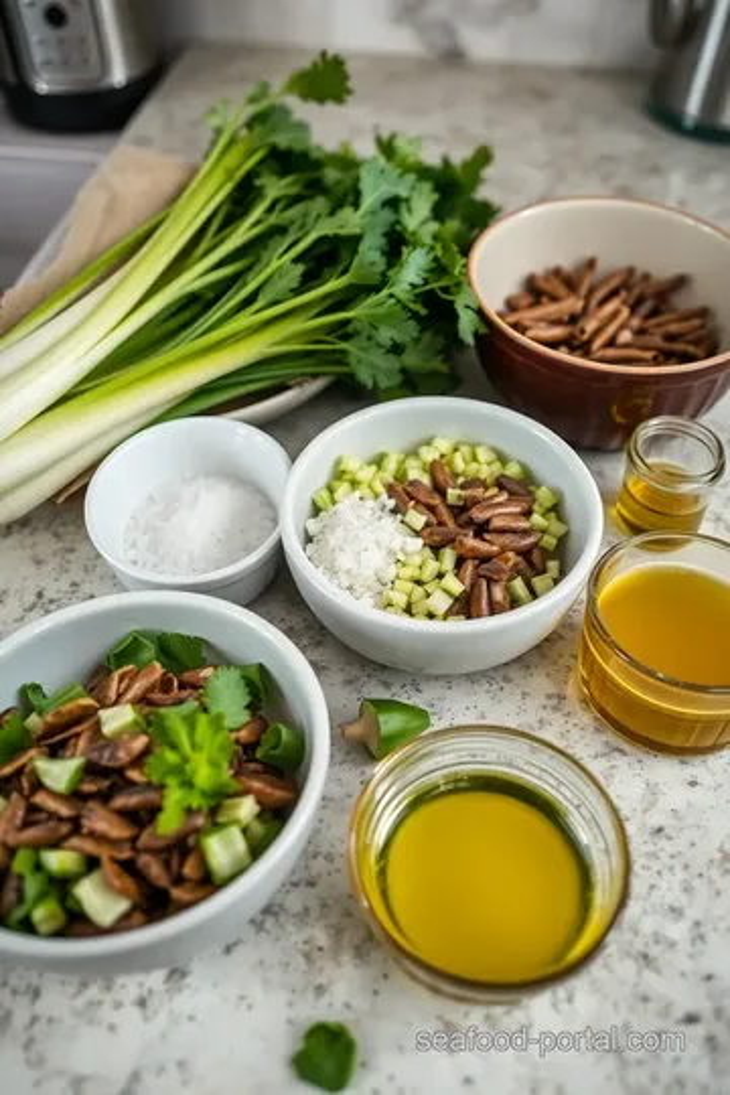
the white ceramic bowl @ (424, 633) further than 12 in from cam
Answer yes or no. yes
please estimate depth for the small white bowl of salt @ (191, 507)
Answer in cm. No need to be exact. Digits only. 65
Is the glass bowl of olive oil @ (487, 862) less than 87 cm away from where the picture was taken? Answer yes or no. yes
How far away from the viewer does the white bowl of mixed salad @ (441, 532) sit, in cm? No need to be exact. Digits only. 63
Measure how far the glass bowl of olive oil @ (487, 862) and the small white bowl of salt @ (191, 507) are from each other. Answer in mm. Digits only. 201
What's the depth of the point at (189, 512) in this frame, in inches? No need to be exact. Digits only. 26
